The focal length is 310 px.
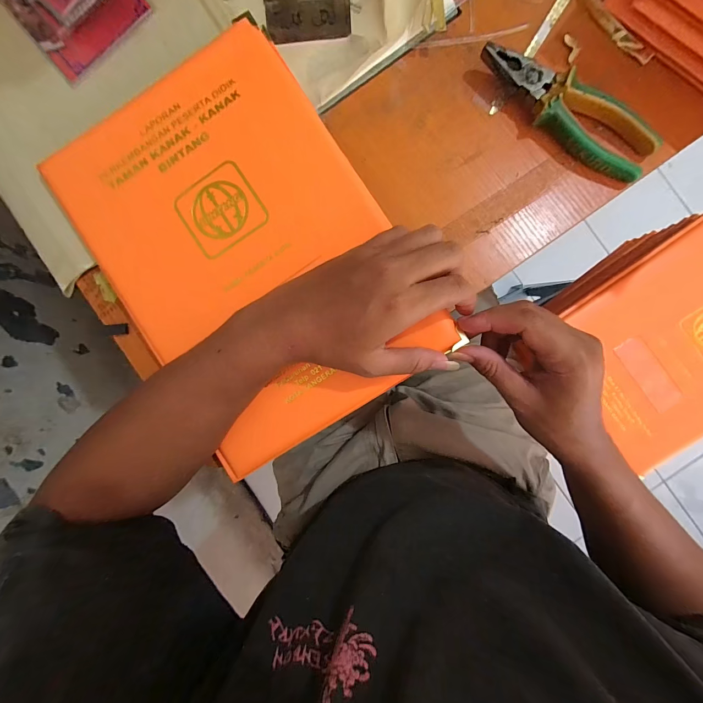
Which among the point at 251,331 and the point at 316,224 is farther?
the point at 316,224

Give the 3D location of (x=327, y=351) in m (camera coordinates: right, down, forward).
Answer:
(-0.017, 0.000, 0.224)

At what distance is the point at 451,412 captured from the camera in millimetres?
443

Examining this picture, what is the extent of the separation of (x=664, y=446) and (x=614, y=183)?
352mm

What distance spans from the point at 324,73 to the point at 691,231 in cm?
51.5

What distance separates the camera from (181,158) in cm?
27.9

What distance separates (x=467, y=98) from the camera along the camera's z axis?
29.3cm

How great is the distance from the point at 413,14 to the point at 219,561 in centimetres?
87.0

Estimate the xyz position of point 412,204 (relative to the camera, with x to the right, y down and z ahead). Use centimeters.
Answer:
(5.5, -13.4, 28.7)

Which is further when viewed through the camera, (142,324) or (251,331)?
(142,324)

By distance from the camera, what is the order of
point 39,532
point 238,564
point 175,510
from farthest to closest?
point 175,510, point 238,564, point 39,532

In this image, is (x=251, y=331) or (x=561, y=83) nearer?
(x=251, y=331)

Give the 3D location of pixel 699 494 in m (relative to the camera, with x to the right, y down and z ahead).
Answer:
(1.177, 0.484, 1.063)

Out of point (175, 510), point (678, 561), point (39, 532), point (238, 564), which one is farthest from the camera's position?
point (175, 510)

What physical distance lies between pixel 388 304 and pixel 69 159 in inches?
11.91

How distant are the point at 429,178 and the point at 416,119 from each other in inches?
2.28

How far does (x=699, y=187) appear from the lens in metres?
1.15

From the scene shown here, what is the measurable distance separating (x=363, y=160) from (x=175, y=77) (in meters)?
0.18

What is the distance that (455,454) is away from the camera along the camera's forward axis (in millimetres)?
406

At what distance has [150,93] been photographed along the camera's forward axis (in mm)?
278

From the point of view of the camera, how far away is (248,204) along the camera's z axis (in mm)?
276

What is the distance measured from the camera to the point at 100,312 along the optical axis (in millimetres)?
305

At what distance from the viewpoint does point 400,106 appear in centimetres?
29.5
